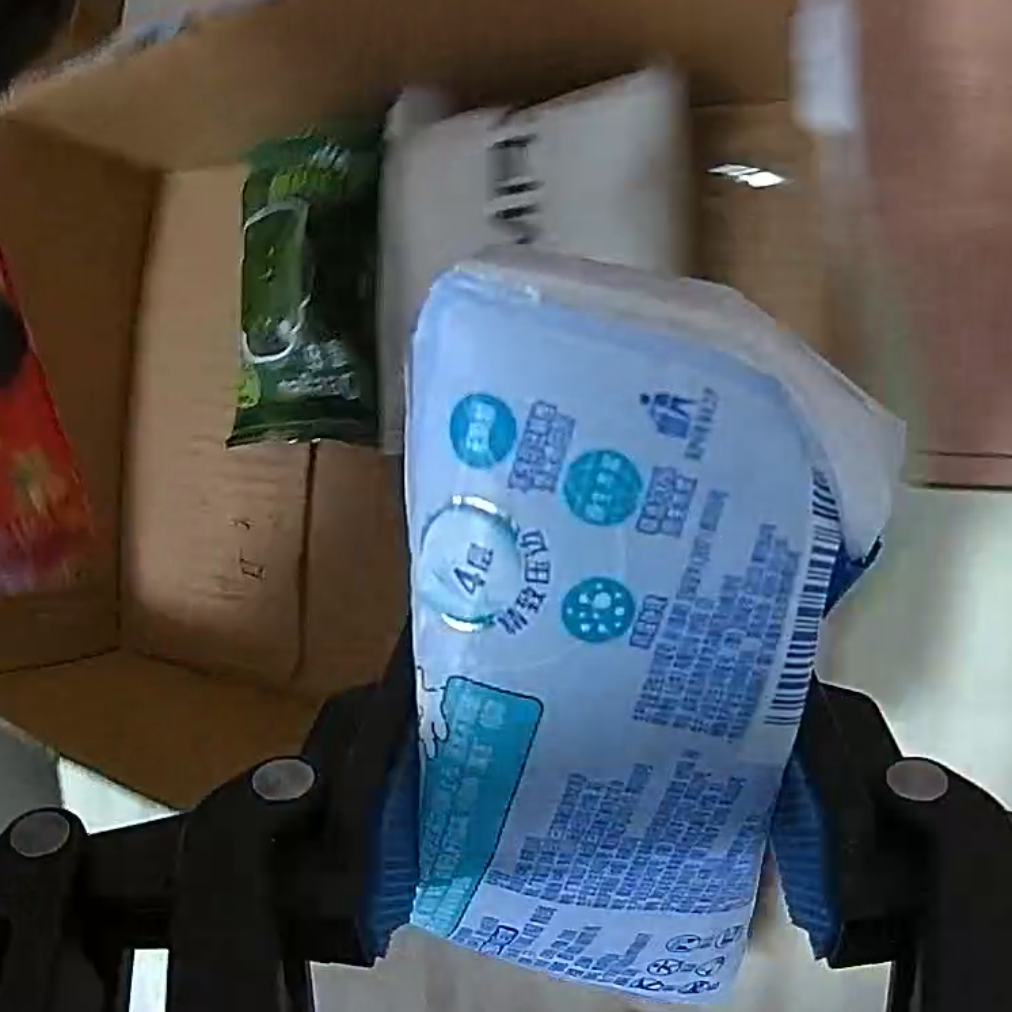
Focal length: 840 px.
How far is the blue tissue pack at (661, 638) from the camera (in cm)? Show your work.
Physical span: about 4.5 cm
Opposite edges: (410, 590), (812, 668)
Span in the image = sqrt((812 - 410)^2 + (668 - 590)^2) = 409 px
Distance = focal length * physical span / span in the image = 840 * 4.5 / 409 = 9.2 cm
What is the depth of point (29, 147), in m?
0.287
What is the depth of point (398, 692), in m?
0.094
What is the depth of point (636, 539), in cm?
8.5
